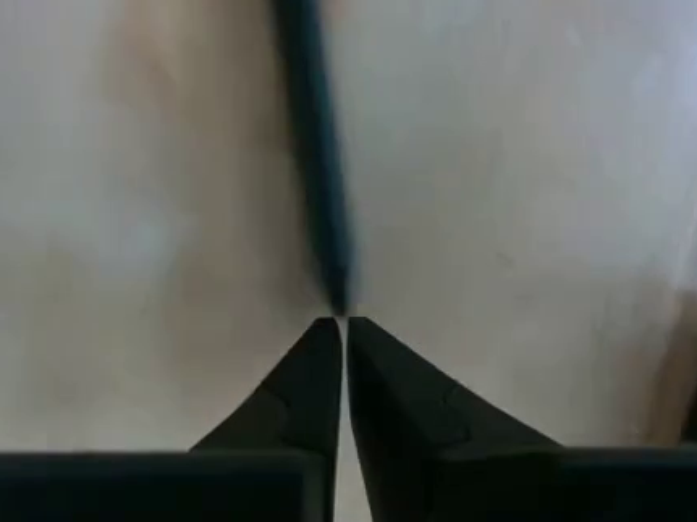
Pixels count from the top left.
Query: Checking: how far is the surface at (20,437) from my camera right now?
Result: 107 mm.
Query: the surface at (172,172) or the surface at (560,193) nearer to camera
Result: The surface at (172,172).
Query: What's the z-distance of the surface at (558,54) from the camera?
Result: 125 mm.
Query: the depth at the surface at (529,196)?
Result: 128 mm.
Query: Give me the range from the camera to the surface at (359,138).
Result: 117 mm.
